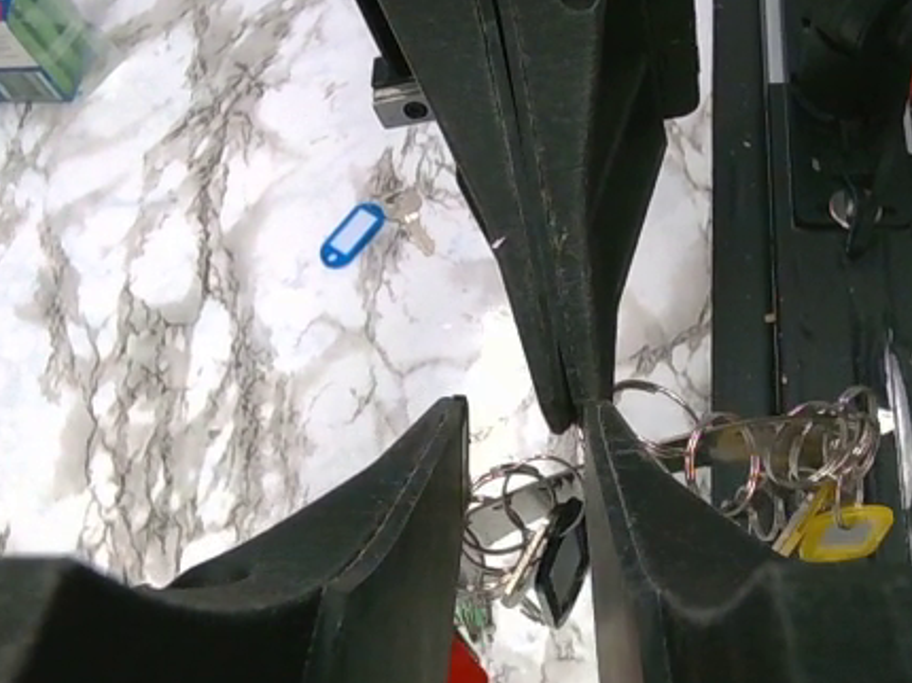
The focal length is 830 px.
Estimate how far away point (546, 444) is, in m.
0.45
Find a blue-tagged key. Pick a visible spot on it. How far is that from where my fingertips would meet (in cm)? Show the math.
Where the fingertips would meet: at (523, 418), depth: about 14.9 cm
Blue-tagged key: at (363, 223), depth: about 51.3 cm
Ahead = object depth - fingertip depth = 51.3 - 14.9 = 36.4 cm
Right of the fingertips: about -11.4 cm
Down from the fingertips: about -7.4 cm
Straight-line distance = sqrt(ahead^2 + right^2 + down^2) = sqrt(36.4^2 + (-11.4)^2 + (-7.4)^2) = 38.9 cm
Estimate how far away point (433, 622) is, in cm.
10.8
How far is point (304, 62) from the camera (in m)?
0.57
